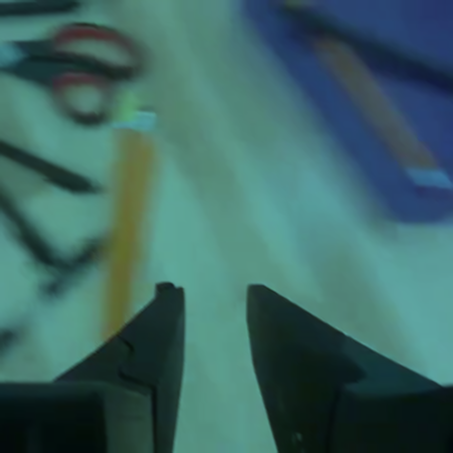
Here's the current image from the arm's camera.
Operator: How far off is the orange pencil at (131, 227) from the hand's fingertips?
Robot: ~176 mm
